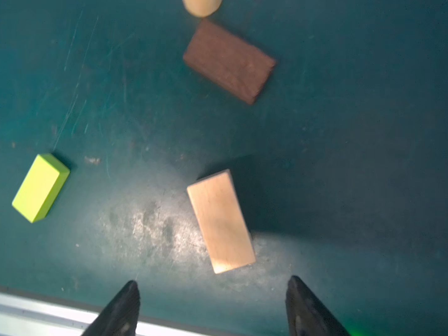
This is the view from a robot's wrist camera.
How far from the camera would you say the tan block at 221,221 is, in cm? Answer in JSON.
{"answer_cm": 14.1}
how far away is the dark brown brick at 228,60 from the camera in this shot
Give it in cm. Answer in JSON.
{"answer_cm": 14.6}
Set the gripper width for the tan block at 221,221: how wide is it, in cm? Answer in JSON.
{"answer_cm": 3.0}
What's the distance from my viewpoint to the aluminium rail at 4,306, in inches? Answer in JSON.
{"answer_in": 8.2}
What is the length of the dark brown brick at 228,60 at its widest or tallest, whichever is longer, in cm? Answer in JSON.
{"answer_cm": 5.9}
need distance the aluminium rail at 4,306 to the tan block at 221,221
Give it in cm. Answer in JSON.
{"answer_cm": 24.0}
